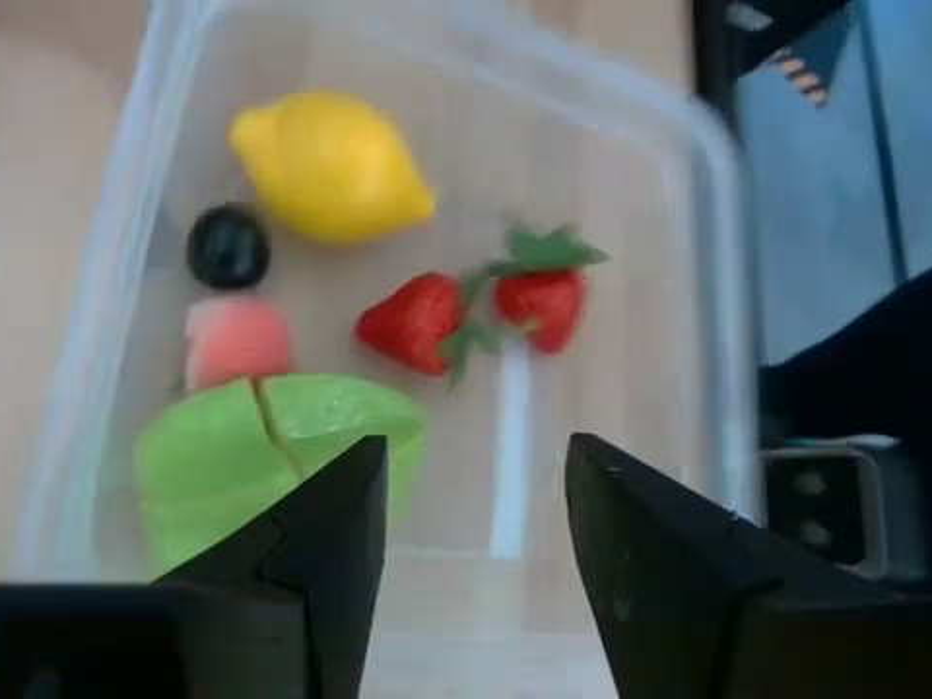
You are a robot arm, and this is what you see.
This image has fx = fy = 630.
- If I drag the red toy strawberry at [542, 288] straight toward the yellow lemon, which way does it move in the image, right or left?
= left
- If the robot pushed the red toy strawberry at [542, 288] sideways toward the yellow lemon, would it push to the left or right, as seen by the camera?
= left
